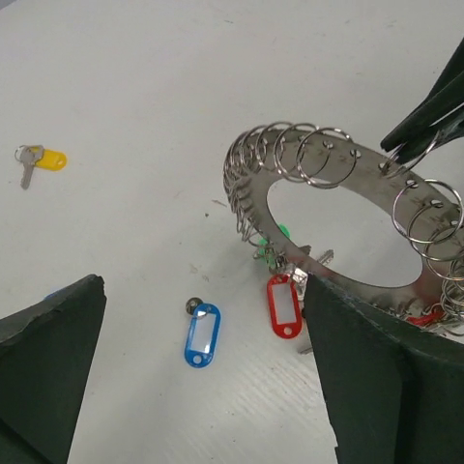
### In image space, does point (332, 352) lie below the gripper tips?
Yes

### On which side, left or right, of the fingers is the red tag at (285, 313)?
Right

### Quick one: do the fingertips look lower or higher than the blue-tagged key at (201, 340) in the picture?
Higher

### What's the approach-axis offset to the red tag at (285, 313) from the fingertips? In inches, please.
2.4 inches

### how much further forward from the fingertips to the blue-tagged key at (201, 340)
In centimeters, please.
4.1 centimeters

